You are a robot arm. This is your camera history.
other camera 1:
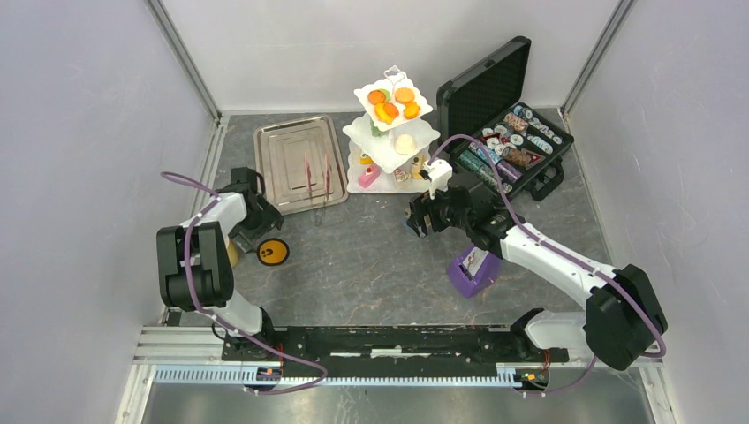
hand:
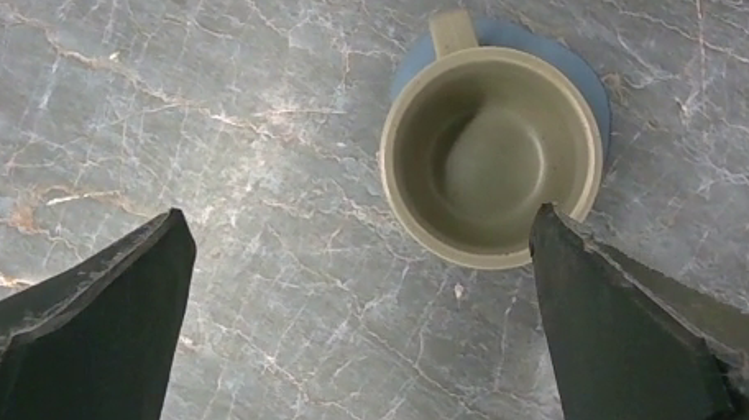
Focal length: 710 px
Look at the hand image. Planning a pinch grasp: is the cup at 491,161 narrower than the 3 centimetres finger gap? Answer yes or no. No.
